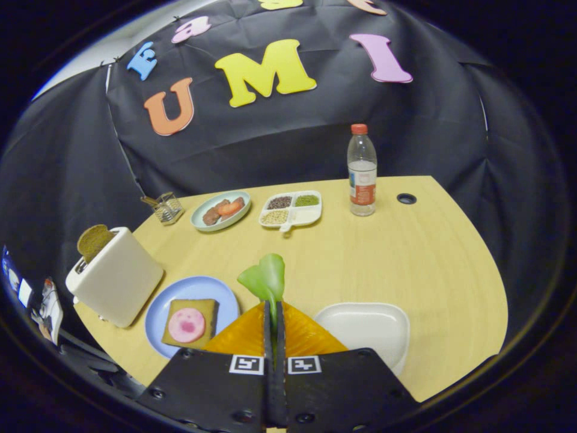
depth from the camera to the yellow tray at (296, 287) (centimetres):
can't see any yellow tray
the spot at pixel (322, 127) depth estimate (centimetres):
64.5
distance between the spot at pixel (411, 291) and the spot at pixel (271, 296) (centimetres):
24.1
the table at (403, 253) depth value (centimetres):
31.5
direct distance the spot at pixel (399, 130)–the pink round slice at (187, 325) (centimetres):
89.7
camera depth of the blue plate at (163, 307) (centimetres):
27.4
